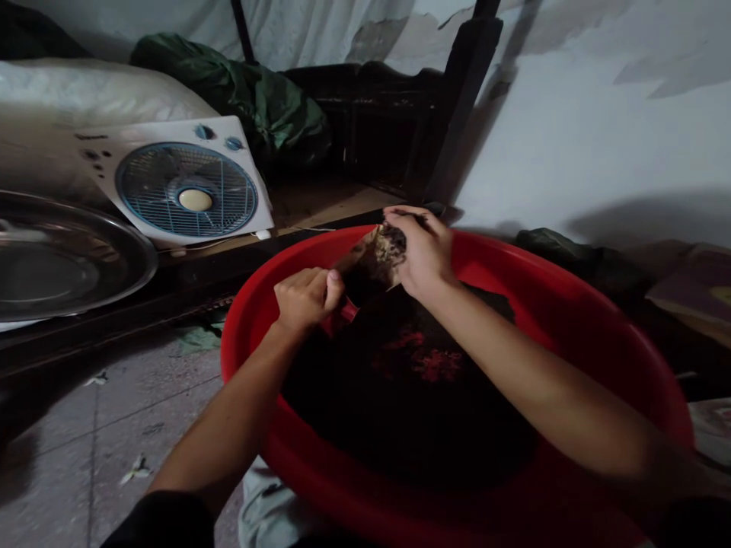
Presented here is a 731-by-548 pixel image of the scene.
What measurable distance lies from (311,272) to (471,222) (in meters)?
1.117

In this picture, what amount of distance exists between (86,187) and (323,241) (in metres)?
0.613

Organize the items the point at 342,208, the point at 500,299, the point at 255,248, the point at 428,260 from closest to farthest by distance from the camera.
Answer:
the point at 428,260 → the point at 500,299 → the point at 255,248 → the point at 342,208

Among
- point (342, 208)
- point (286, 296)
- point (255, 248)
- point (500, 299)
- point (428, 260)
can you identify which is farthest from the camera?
point (342, 208)

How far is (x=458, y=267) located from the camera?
64.6 centimetres

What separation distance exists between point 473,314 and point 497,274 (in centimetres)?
40.1

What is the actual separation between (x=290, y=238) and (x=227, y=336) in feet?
1.540

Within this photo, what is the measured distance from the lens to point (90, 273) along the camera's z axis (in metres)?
0.476

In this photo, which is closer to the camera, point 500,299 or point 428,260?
point 428,260

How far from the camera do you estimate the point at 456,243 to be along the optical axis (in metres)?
0.614

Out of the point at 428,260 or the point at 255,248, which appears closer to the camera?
the point at 428,260

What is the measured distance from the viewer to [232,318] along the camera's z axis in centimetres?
36.3

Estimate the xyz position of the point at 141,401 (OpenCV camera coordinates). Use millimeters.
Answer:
(-881, 664, 830)

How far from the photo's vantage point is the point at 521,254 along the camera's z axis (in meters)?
0.553

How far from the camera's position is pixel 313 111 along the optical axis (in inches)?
38.60

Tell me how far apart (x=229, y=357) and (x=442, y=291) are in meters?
0.308

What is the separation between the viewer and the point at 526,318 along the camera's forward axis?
58.0 centimetres

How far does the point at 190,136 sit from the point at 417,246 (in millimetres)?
544

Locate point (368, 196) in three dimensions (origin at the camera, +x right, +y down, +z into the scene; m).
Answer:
(0.006, -0.433, 1.013)

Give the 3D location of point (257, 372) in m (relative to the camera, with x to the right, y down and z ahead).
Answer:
(-0.121, 0.146, 0.255)

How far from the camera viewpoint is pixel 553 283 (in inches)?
20.91

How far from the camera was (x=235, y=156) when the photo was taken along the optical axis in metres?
0.496
